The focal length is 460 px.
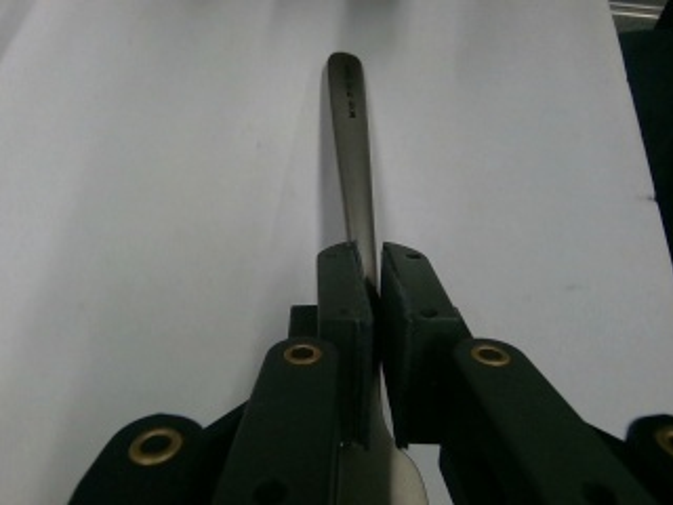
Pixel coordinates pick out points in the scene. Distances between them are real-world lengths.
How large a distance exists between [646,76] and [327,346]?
0.283 m

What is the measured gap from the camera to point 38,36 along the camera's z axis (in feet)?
0.552

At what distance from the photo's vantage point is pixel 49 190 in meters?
0.140

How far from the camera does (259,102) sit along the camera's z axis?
0.157m

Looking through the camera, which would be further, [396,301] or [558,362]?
[558,362]

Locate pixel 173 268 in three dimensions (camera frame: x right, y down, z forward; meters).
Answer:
(-0.047, 0.005, 0.130)

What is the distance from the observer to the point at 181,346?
12.1 cm

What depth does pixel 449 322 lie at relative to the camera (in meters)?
0.072

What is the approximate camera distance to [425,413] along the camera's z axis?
0.245 feet

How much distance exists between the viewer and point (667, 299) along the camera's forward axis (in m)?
0.132

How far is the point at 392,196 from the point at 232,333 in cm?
6.3

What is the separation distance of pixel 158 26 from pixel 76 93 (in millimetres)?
42

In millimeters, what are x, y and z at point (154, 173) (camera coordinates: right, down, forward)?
(-58, -25, 144)

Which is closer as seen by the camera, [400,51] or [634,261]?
[634,261]

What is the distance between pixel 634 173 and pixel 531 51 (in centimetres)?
6.0

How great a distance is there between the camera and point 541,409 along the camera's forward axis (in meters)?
0.057

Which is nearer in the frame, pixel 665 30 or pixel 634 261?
pixel 634 261
